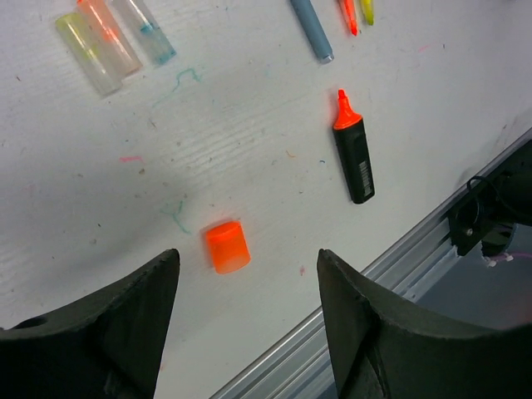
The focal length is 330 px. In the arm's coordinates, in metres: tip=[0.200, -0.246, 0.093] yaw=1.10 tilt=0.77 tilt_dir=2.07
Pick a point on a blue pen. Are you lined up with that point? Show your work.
Blue pen: pixel (305, 21)
Where the gripper would land if lowered straight down: (195, 212)
Gap right in the image ≈ 0.082 m
Gap up in the image ≈ 0.129 m
Image right, in the arm's axes = (cos(yaw), sin(yaw)) = (cos(1.10), sin(1.10)) = (0.454, 0.891)
Image up, in the arm's axes = (-sin(yaw), cos(yaw)) = (-0.891, 0.454)
Move = gap right × image right + gap up × image up = 0.082 × (0.454, 0.891) + 0.129 × (-0.891, 0.454) = (-0.078, 0.132) m
Target = tip + move = (0.200, -0.246) + (-0.078, 0.132) = (0.122, -0.114) m
Length of the move = √((-0.078)² + 0.132²) = 0.153 m
Lined up (within 0.02 m)? 0.153 ≥ 0.02, so no
